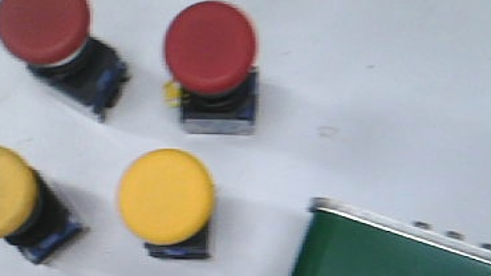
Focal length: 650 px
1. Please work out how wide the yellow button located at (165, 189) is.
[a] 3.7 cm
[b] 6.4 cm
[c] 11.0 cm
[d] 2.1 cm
a
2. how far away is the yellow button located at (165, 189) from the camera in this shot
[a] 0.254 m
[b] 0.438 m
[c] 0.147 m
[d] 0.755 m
a
